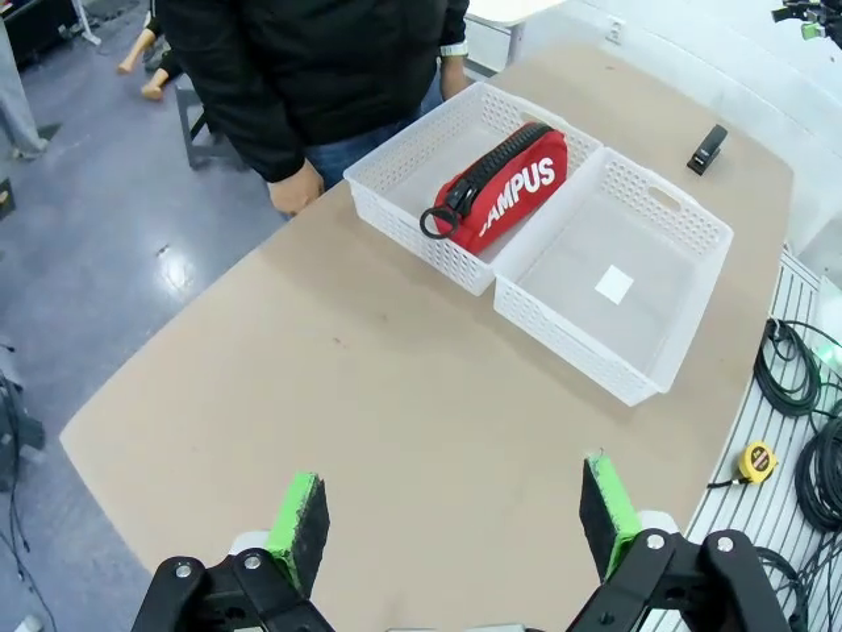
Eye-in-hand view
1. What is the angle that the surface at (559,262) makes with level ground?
roughly 0 deg
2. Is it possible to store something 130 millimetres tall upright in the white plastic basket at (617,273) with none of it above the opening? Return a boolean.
false
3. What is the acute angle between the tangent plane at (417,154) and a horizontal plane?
roughly 79 deg
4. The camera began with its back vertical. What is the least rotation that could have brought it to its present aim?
roughly 60 deg
